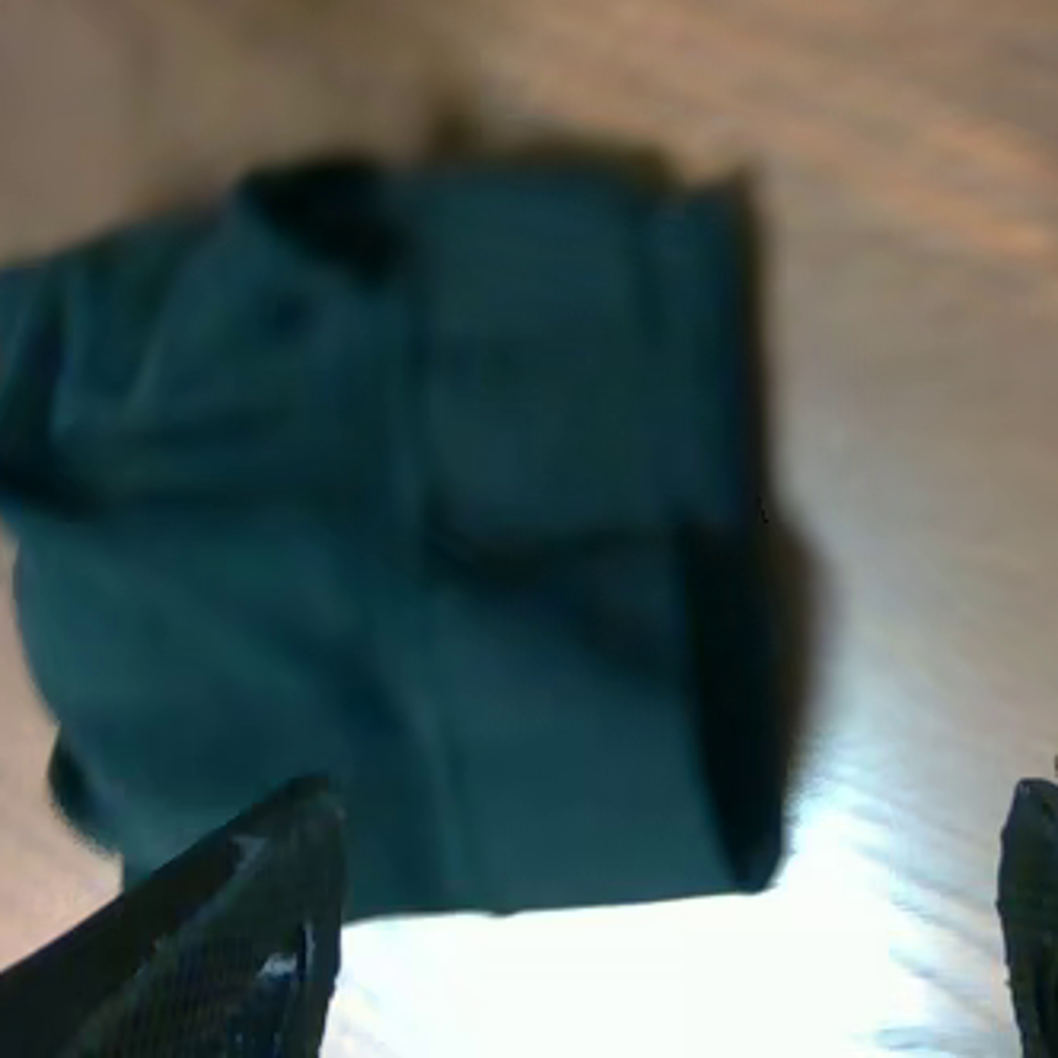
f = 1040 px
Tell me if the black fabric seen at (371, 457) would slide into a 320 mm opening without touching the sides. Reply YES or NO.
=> YES
